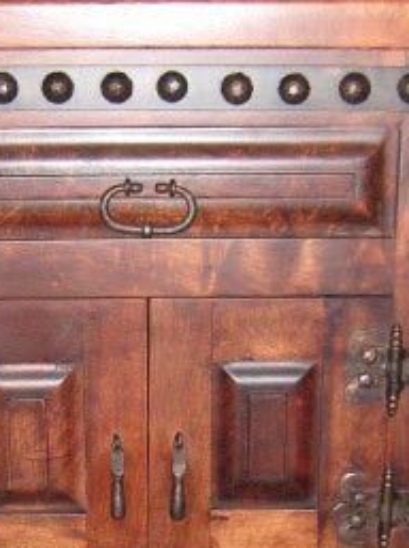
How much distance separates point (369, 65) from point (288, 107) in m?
0.09

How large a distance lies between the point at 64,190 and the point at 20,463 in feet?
0.97

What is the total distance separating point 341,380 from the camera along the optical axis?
1428mm

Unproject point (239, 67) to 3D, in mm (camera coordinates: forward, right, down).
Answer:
(1361, 34, -201)

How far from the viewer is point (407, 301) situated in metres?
1.42

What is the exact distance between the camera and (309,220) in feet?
4.57

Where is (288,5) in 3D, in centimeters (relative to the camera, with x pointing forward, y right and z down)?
(135, 8, -26)

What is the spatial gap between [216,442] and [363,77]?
1.32 ft

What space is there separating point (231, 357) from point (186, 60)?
305 millimetres

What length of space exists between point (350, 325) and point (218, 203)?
0.19m

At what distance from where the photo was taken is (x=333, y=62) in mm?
1368

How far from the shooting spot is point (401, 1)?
4.44 feet

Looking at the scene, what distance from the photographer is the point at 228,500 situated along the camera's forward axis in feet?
4.78

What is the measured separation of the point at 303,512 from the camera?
1.45 meters

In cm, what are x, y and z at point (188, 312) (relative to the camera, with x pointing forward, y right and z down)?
(141, -2, 4)

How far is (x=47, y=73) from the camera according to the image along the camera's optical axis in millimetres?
1352

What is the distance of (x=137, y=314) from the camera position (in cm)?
141

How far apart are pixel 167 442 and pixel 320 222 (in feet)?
0.92
